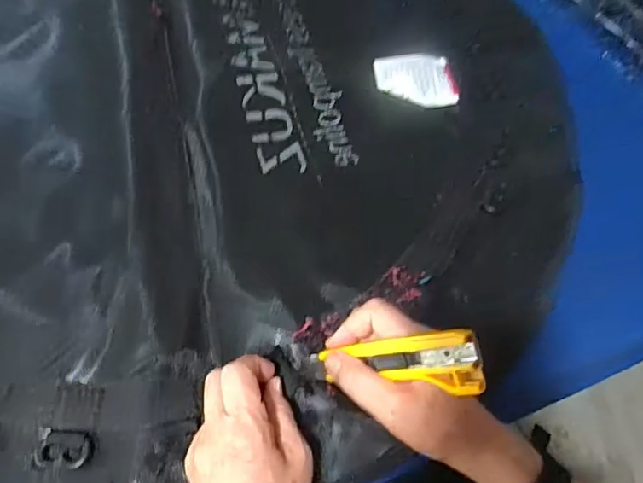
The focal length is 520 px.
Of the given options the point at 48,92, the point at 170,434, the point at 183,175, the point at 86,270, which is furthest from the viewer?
the point at 48,92

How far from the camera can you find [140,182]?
20.71 inches

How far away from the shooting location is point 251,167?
1.724 feet

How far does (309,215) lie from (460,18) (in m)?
0.356

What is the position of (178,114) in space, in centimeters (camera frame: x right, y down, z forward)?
(-15.7, -13.9, 57.2)

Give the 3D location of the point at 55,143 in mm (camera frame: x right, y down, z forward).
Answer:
(-282, -103, 550)

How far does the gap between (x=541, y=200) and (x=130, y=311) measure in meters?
0.402

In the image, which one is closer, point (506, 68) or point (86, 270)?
point (86, 270)

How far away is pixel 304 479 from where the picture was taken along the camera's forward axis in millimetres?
351

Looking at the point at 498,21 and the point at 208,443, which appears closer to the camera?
the point at 208,443

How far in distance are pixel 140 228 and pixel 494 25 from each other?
48.2cm

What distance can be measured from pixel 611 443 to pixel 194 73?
1063mm

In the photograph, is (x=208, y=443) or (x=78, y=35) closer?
(x=208, y=443)

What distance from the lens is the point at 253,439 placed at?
338mm

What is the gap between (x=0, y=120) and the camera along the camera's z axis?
566 millimetres

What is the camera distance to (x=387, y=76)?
60.7 cm

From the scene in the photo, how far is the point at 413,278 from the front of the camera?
1.552ft

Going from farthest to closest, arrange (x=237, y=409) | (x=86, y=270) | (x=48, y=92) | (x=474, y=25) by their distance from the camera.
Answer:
(x=474, y=25) → (x=48, y=92) → (x=86, y=270) → (x=237, y=409)

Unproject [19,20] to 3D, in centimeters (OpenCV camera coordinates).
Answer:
(-38.2, -27.9, 65.8)

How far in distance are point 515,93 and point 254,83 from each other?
29.3cm

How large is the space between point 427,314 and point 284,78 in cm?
31.2

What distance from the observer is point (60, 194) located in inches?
20.28

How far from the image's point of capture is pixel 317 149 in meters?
0.552
